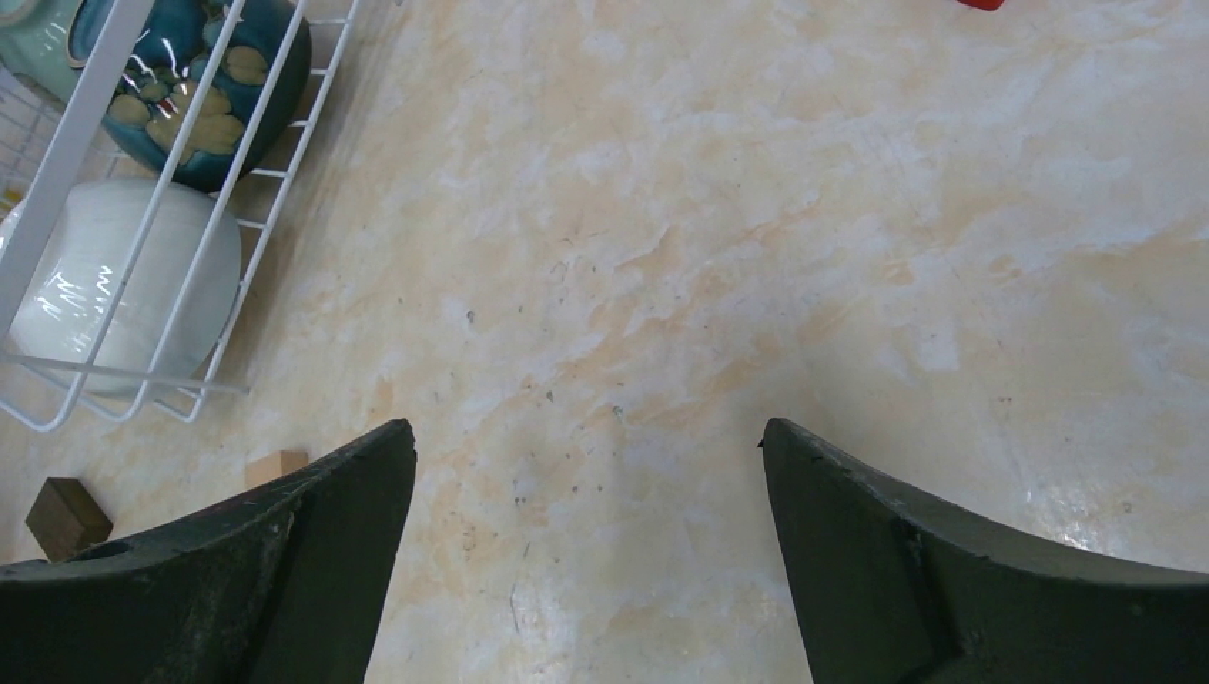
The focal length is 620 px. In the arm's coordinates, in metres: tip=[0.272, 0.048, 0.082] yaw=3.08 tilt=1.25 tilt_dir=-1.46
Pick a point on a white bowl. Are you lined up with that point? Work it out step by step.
White bowl: at (56, 324)
Spot straight below the gripper: (687, 470)
Offset right in the picture ≈ -0.256 m
Offset up in the picture ≈ 0.066 m
Picture right, in the arm's axes = (cos(yaw), sin(yaw)) = (cos(3.08), sin(3.08)) = (-0.998, 0.062)
Picture up, in the arm's axes = (-sin(yaw), cos(yaw)) = (-0.062, -0.998)
Move = offset right · picture right + offset up · picture up = -0.256 · (-0.998, 0.062) + 0.066 · (-0.062, -0.998) = (0.251, -0.082) m
Target = tip + move = (0.272, 0.048) + (0.251, -0.082) = (0.523, -0.034) m
Distance to move = √(0.251² + (-0.082)²) = 0.264 m
Lined up (within 0.02 m)? 0.264 ≥ 0.02, so no
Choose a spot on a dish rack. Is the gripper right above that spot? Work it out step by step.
Dish rack: at (56, 148)
Spot straight below the gripper: (687, 470)
Offset right in the picture ≈ -0.191 m
Offset up in the picture ≈ 0.109 m
Picture right, in the arm's axes = (cos(yaw), sin(yaw)) = (cos(3.08), sin(3.08)) = (-0.998, 0.062)
Picture up, in the arm's axes = (-sin(yaw), cos(yaw)) = (-0.062, -0.998)
Move = offset right · picture right + offset up · picture up = -0.191 · (-0.998, 0.062) + 0.109 · (-0.062, -0.998) = (0.184, -0.121) m
Target = tip + move = (0.272, 0.048) + (0.184, -0.121) = (0.456, -0.073) m
Distance to move = √(0.184² + (-0.121)²) = 0.220 m
Lined up (within 0.02 m)? 0.220 ≥ 0.02, so no
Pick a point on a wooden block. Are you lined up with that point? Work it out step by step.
Wooden block: at (69, 523)
Spot straight below the gripper: (687, 470)
Offset right in the picture ≈ -0.356 m
Offset up in the picture ≈ -0.011 m
Picture right, in the arm's axes = (cos(yaw), sin(yaw)) = (cos(3.08), sin(3.08)) = (-0.998, 0.062)
Picture up, in the arm's axes = (-sin(yaw), cos(yaw)) = (-0.062, -0.998)
Move = offset right · picture right + offset up · picture up = -0.356 · (-0.998, 0.062) + (-0.011) · (-0.062, -0.998) = (0.356, -0.011) m
Target = tip + move = (0.272, 0.048) + (0.356, -0.011) = (0.628, 0.037) m
Distance to move = √(0.356² + (-0.011)²) = 0.356 m
Lined up (within 0.02 m)? 0.356 ≥ 0.02, so no
